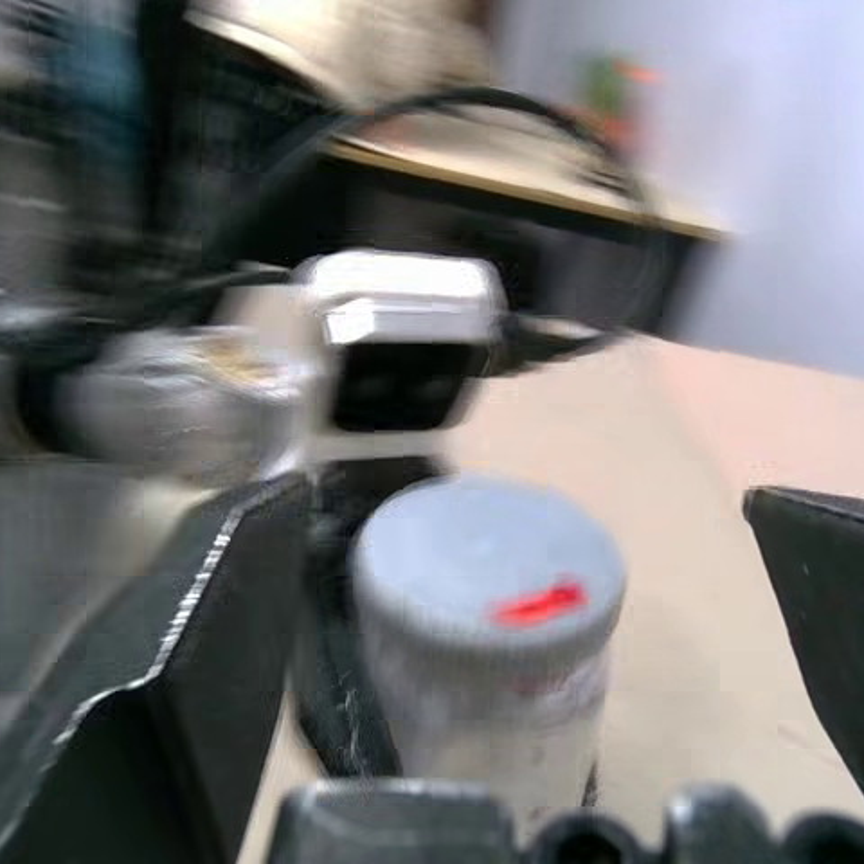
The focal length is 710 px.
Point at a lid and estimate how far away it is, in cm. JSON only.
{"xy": [495, 571], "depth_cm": 12.3}
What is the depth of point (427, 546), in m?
0.127
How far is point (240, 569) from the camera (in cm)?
7.3
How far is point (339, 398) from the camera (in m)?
0.180
